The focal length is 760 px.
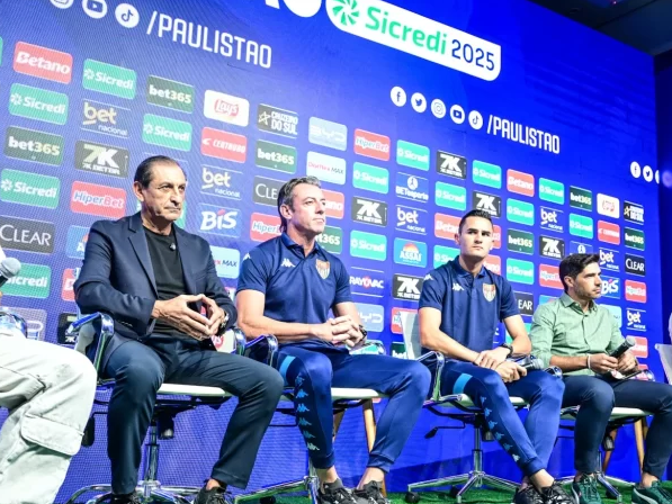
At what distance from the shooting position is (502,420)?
3.08 m

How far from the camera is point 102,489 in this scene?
2.93m

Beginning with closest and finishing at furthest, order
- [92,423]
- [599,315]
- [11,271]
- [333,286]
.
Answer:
[11,271] < [92,423] < [333,286] < [599,315]

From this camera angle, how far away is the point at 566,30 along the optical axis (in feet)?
20.2

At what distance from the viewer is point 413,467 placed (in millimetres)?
4517

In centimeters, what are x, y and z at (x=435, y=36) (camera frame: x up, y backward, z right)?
(149, -529, 68)

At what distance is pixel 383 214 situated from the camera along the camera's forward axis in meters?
4.68

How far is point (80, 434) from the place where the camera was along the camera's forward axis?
1866 millimetres

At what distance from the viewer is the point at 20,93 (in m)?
3.51

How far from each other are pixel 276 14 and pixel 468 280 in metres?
1.97

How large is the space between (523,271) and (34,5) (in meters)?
3.51

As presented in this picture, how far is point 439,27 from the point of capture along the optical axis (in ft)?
17.4

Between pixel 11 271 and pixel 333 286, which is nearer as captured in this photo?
pixel 11 271

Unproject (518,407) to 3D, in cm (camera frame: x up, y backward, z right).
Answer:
(-72, -350, 84)

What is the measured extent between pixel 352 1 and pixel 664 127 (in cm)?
328

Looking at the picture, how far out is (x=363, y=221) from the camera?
457 cm

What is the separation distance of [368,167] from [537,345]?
155 cm

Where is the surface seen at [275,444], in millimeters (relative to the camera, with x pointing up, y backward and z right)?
(-1026, -3987, -323)

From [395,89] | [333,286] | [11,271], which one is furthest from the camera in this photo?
[395,89]

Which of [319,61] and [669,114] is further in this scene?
[669,114]

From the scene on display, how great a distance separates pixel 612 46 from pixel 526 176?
175cm

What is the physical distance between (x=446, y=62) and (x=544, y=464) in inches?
124

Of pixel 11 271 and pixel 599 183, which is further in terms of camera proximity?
pixel 599 183
